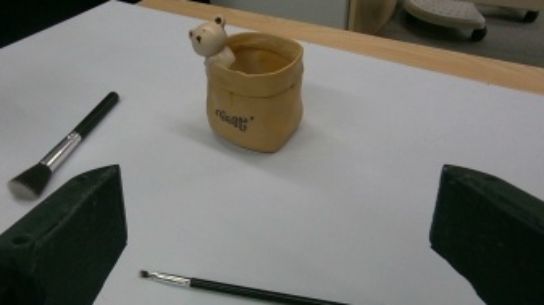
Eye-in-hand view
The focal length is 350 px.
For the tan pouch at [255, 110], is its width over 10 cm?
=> No
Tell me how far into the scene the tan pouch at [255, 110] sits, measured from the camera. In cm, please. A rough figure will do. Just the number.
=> 27
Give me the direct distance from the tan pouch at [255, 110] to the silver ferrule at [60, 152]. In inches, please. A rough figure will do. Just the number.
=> 7
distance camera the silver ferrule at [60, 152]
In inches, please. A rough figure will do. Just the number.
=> 12
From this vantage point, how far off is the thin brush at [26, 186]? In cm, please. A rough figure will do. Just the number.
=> 28
